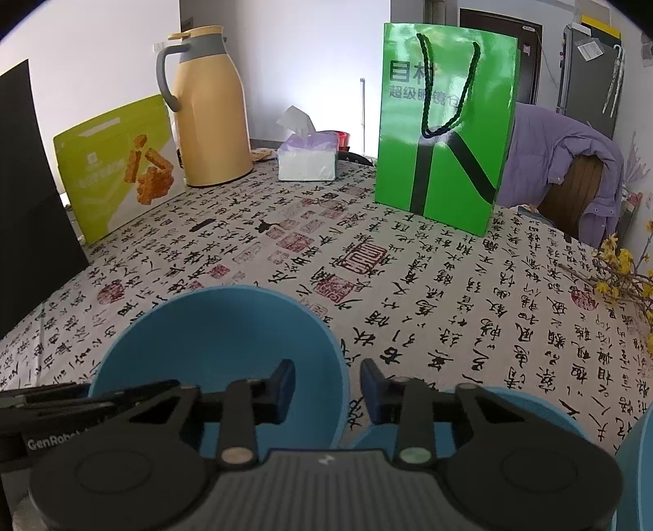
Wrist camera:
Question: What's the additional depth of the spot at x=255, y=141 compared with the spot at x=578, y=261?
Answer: approximately 122 in

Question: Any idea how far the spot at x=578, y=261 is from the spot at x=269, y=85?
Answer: approximately 139 in

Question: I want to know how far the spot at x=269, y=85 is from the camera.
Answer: approximately 110 in

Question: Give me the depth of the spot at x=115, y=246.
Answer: approximately 15 in

